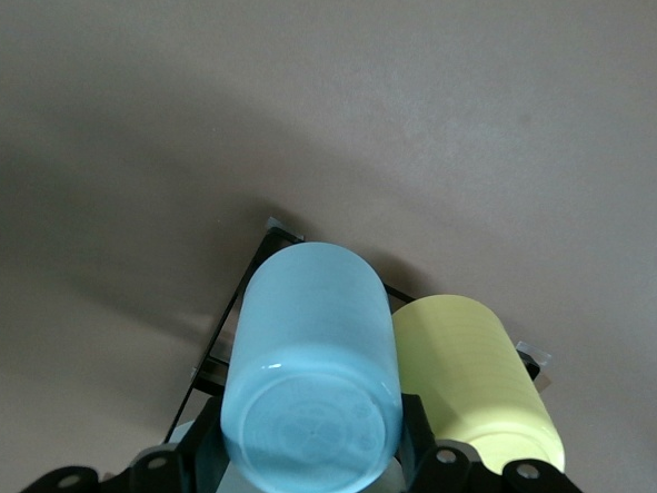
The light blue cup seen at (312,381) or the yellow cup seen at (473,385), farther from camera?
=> the yellow cup
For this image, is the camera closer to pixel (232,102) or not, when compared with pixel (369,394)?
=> no
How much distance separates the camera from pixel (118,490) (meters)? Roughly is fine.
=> approx. 0.11 m
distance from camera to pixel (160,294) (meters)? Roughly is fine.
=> approx. 0.30 m
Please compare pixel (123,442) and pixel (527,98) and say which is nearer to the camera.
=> pixel (527,98)
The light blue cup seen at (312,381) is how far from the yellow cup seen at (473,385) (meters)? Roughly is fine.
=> approx. 0.08 m
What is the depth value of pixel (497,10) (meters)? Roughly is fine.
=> approx. 0.26 m
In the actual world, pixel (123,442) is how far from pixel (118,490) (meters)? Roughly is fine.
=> approx. 0.27 m
